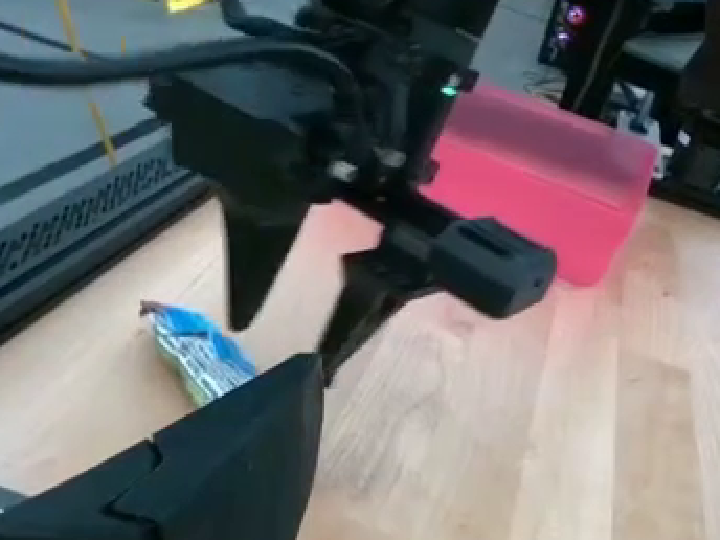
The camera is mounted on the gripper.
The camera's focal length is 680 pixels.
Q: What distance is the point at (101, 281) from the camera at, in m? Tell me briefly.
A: The point at (101, 281) lies at roughly 0.402m from the camera.
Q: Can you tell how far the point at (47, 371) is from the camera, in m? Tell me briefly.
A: The camera is separated from the point at (47, 371) by 0.341m.
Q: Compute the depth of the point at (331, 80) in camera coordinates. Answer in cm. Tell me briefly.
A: Looking through the camera, the point at (331, 80) is about 21.7cm away.
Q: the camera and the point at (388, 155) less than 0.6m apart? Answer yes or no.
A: Yes
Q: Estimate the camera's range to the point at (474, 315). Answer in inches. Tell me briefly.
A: The point at (474, 315) is at a depth of 17.1in.
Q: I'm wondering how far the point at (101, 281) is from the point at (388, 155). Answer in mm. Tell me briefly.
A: The 3D distance between the point at (388, 155) and the point at (101, 281) comes to 226mm.
